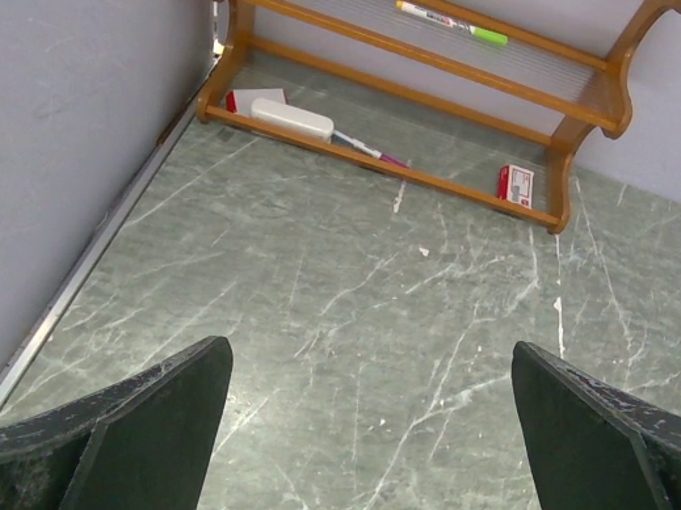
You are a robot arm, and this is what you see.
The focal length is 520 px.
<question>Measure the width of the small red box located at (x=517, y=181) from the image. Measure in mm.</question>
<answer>Just about 48 mm.</answer>
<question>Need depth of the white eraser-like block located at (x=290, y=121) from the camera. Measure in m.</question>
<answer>About 0.633 m from the camera.</answer>
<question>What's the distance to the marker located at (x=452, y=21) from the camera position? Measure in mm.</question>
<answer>629 mm from the camera.</answer>
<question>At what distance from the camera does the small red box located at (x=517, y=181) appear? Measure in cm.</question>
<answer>Estimated at 70.0 cm.</answer>
